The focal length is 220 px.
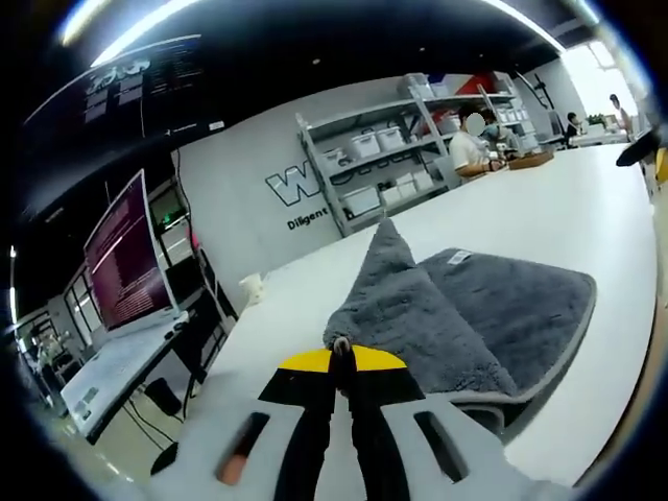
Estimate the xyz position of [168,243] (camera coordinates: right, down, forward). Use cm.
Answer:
(-264.2, -9.5, 270.8)

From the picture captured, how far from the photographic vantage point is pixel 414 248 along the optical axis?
544 millimetres

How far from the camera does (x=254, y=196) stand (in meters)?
2.597

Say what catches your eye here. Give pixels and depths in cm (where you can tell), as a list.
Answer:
- white worktop (543,214)
- grey towel (491,313): 19.6 cm
- window (600,73)
- shelves (397,157)

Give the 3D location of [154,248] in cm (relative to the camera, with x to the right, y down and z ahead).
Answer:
(-26.2, -0.1, 23.6)

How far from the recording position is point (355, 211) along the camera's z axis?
2495 millimetres

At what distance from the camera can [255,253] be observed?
2.661m

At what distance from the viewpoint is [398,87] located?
8.162 ft

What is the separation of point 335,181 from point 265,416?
2871 millimetres

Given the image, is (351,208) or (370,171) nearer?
(351,208)

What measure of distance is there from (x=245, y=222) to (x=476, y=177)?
2538 millimetres

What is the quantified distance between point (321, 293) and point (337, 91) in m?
3.189

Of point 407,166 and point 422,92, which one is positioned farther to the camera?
point 407,166

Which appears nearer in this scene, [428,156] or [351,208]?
[351,208]

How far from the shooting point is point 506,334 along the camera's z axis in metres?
0.156

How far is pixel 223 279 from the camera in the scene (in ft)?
8.441

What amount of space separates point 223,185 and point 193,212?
21.01 inches

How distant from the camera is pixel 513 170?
1014mm
